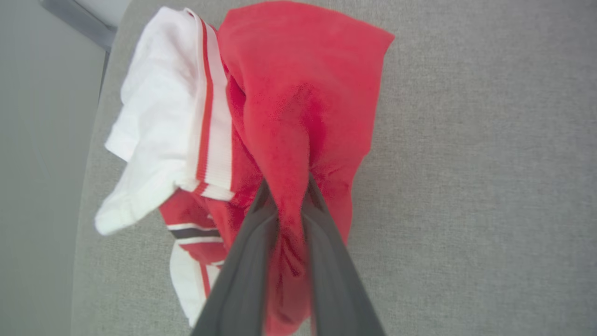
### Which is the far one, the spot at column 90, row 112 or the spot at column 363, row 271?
the spot at column 90, row 112

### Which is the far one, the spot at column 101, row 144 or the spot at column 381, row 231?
the spot at column 101, row 144

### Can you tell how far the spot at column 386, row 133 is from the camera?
16.4cm

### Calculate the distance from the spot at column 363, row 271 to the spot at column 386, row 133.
9.8cm

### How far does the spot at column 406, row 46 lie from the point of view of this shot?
17.4cm

